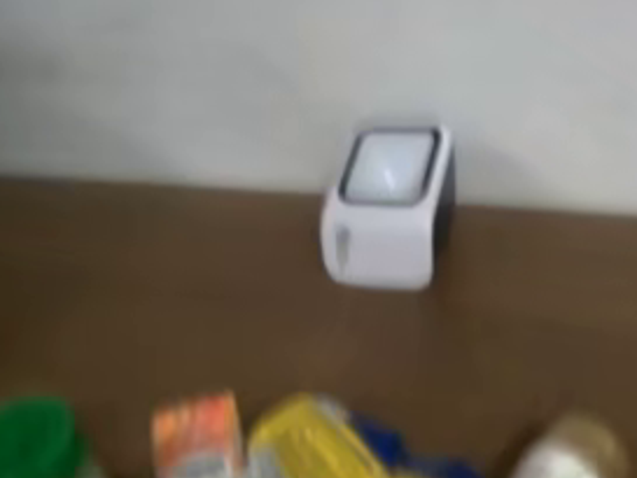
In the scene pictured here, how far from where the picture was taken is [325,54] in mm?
671

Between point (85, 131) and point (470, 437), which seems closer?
point (470, 437)

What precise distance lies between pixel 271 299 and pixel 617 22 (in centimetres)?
33.6

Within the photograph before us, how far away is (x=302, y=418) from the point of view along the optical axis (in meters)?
0.437

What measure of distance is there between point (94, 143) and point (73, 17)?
0.138 m

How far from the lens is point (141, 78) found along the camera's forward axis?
30.36 inches

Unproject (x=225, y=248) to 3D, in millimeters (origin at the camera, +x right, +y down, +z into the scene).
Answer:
(-83, 9, 695)

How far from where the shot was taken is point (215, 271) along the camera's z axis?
2.171 ft

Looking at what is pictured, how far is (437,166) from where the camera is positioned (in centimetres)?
59.1

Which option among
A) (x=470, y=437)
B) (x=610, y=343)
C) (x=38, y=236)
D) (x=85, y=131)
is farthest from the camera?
(x=85, y=131)

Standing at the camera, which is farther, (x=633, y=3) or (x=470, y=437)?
(x=633, y=3)

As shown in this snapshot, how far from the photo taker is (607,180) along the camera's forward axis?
619 millimetres

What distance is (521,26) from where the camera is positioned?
1.918 feet

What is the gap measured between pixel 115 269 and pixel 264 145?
186mm

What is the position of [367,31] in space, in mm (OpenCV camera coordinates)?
(42, -172, 642)

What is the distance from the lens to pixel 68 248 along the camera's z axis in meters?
0.747

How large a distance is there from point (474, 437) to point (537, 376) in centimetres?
6.6

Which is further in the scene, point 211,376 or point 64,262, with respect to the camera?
point 64,262

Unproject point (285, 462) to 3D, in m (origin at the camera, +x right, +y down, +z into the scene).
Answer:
(-0.018, 0.123, 0.411)

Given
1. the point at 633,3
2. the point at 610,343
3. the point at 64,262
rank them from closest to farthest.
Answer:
the point at 610,343 < the point at 633,3 < the point at 64,262

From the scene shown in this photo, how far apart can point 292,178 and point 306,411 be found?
358 mm

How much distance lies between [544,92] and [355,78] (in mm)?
164

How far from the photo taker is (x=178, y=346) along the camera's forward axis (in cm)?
57.8
